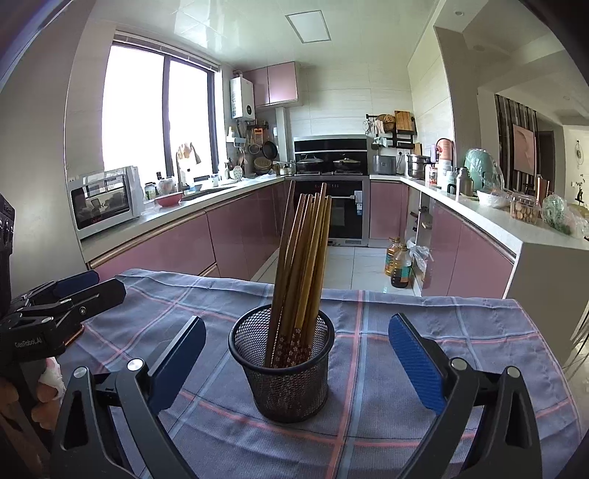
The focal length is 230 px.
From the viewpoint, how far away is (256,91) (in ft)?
7.332

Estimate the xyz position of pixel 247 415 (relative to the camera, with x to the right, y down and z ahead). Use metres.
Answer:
(-0.052, 0.171, 0.192)

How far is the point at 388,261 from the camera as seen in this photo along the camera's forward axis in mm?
1827

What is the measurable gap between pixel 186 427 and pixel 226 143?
8.192 ft

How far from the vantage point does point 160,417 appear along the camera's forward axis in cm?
17.4

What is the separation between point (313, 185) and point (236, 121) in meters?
1.188

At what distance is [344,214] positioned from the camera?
2354mm

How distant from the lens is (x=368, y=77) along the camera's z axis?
205.8 centimetres

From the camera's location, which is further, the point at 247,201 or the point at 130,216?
the point at 247,201

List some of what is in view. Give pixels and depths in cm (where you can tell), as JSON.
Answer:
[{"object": "countertop", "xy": [515, 228]}, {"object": "black mesh cup", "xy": [287, 394]}, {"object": "blue checked cloth", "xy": [383, 384], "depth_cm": 21.4}, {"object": "microwave", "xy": [107, 205], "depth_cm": 69.1}]

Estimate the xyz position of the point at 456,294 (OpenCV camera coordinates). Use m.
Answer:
(0.687, 0.168, 0.779)

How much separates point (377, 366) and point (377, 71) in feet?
10.239

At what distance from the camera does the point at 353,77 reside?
6.911 ft

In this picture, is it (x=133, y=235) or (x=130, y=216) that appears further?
(x=130, y=216)

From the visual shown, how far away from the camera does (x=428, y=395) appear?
0.210 feet

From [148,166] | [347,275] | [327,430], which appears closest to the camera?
[327,430]

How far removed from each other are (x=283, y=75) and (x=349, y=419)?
3.003 meters

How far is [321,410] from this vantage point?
19.5cm
